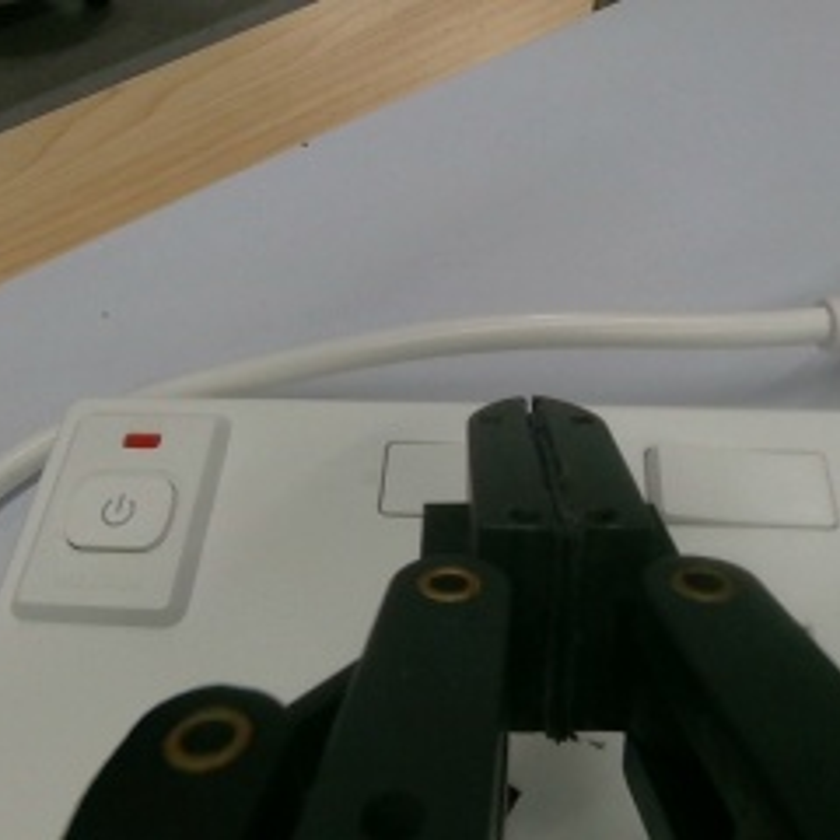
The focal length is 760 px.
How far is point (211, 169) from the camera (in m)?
0.245
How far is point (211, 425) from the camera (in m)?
0.135
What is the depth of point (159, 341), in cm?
18.1
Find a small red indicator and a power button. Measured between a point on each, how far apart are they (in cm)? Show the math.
Small red indicator: pixel (141, 439), depth ≈ 13.4 cm
Power button: pixel (120, 509), depth ≈ 12.7 cm
Gap in the image plane ≈ 1.2 cm
Depth gap = 13.4 - 12.7 = 0.7 cm
Distance = √(gap in the image plane² + depth gap²) = √(1.2² + 0.7²) = 1.4 cm
